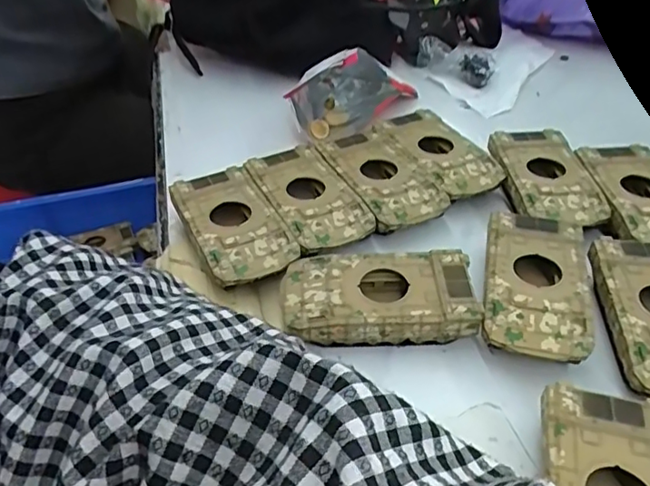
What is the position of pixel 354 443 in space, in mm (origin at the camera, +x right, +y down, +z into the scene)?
(8, 51, 143)

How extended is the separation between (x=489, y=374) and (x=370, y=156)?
0.17m

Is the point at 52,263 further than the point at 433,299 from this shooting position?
No

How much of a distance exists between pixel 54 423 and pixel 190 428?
0.06m

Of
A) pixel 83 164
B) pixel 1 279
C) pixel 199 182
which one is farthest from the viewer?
pixel 83 164

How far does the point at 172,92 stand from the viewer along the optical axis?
51.0cm

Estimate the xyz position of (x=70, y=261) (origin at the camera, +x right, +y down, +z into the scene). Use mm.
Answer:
(-114, 8, 249)

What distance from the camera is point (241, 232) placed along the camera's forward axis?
31.6 centimetres

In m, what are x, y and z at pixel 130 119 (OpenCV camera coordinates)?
(-0.306, -0.195, 0.880)

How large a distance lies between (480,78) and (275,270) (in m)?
0.29

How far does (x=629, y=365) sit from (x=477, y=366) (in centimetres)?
6.6

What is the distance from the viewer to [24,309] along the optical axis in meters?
0.22

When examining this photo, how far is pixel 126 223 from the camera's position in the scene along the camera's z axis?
669mm

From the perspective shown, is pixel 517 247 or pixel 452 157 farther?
pixel 452 157

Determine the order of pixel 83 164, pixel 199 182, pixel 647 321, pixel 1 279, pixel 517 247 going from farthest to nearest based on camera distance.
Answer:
pixel 83 164 > pixel 199 182 > pixel 517 247 > pixel 647 321 > pixel 1 279

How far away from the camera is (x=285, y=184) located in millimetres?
357

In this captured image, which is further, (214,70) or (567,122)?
(214,70)

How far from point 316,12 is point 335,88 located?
66mm

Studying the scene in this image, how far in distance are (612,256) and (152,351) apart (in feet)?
0.78

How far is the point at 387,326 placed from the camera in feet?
0.88

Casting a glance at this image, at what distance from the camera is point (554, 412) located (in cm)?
22.9

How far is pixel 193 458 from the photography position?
16.7 cm

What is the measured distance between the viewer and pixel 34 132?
81.8cm
